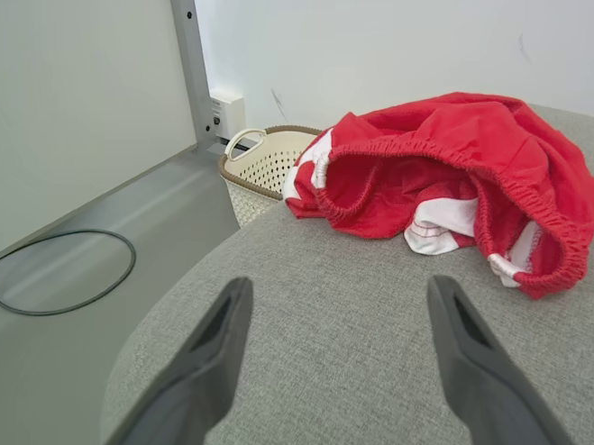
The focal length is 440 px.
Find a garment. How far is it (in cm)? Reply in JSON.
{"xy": [449, 170], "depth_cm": 24.4}
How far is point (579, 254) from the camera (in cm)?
19.8
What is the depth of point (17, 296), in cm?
71.2
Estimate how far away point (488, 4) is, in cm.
58.0
